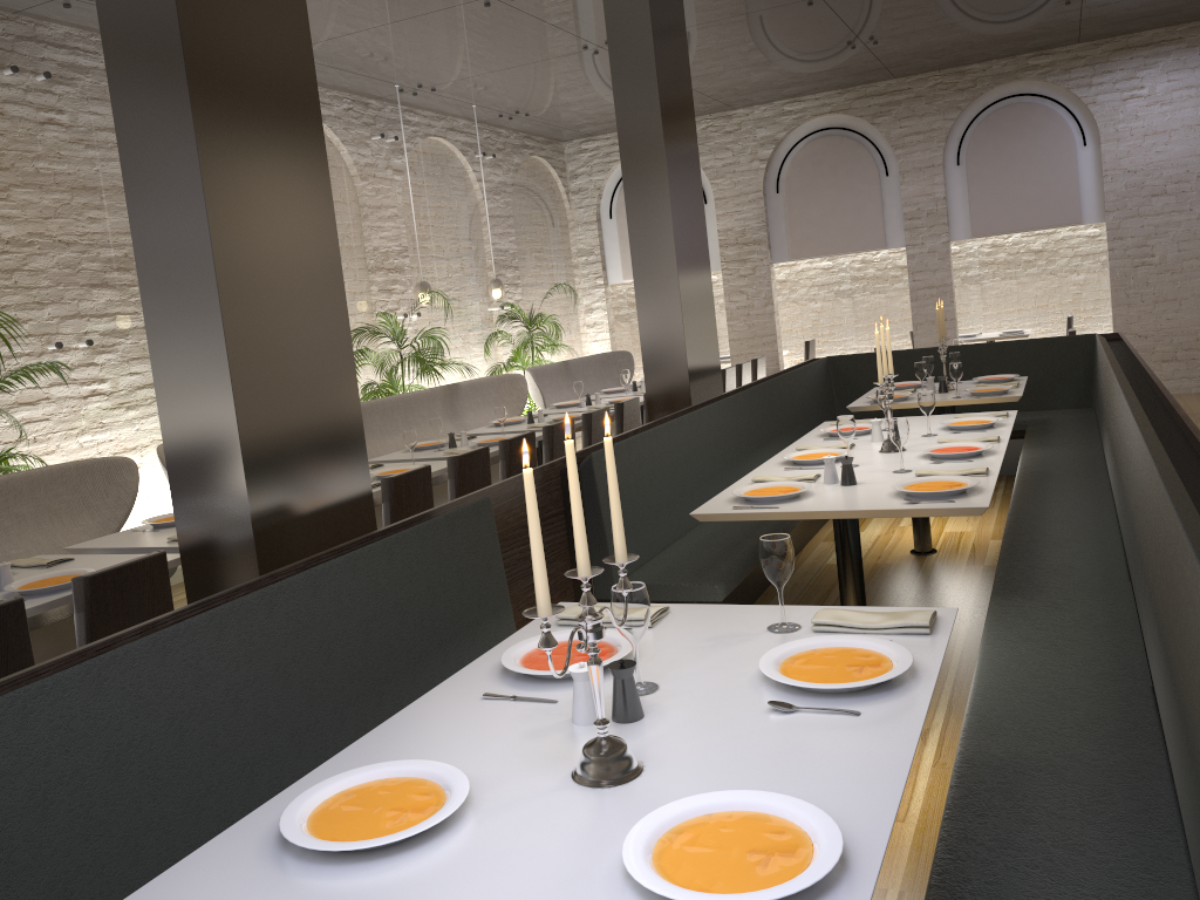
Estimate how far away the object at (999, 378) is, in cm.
748.1
